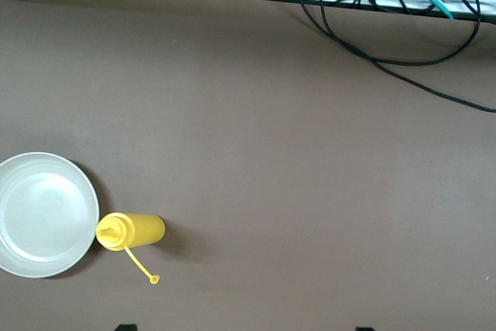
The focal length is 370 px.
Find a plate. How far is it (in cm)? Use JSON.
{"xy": [36, 208], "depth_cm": 59.8}
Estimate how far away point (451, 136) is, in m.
0.603
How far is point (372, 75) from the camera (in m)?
0.608
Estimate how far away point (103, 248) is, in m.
0.601
